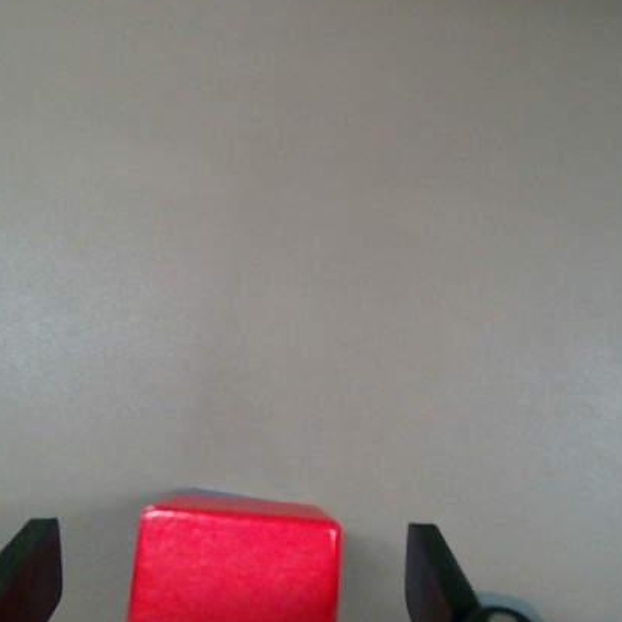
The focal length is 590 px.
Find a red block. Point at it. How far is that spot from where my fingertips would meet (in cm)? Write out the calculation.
Where the fingertips would meet: at (239, 539), depth ≈ 16.4 cm
Red block: at (235, 577), depth ≈ 16.7 cm
Ahead = object depth − fingertip depth = 16.7 − 16.4 = 0.3 cm
Right of the fingertips ≈ -0.1 cm
Down from the fingertips ≈ 1.2 cm
Total distance = √(ahead² + right² + down²) = √(0.3² + (-0.1)² + 1.2²) = 1.2 cm
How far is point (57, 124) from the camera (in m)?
0.27
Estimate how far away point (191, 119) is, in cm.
27.5
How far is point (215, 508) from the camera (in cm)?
17.7
